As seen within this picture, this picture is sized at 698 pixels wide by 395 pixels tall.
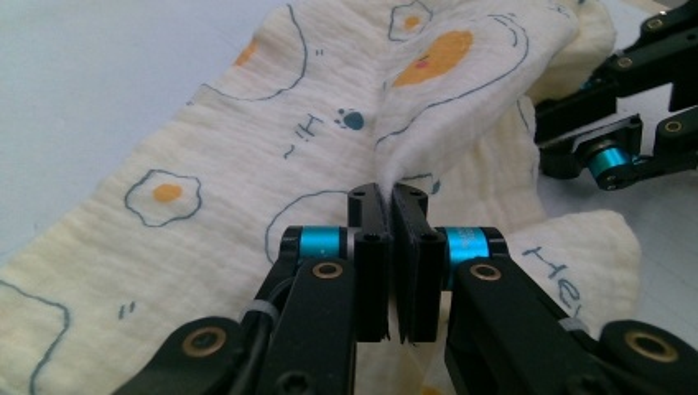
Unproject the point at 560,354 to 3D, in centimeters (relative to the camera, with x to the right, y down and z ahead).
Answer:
(3.0, 2.3, 5.1)

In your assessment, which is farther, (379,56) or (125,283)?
(379,56)

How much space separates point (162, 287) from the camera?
4.75 inches

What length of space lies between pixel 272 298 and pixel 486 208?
0.343 feet

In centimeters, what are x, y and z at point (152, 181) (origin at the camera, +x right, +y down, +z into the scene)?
(-8.0, -0.6, 14.5)

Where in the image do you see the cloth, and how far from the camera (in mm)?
(315, 139), 171 mm

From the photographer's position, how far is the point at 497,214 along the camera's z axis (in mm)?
146

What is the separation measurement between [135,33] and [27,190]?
11.1 cm

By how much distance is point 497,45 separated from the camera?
0.456ft

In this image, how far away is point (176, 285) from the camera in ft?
0.399

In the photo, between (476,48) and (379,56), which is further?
(379,56)

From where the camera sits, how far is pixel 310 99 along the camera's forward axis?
0.187 m

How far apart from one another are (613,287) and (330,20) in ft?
0.677

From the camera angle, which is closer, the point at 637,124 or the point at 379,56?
the point at 637,124

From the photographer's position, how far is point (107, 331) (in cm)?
11.1

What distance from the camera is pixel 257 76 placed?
19.3cm

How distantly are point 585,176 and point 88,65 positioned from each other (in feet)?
0.855

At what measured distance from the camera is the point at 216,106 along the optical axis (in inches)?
6.89
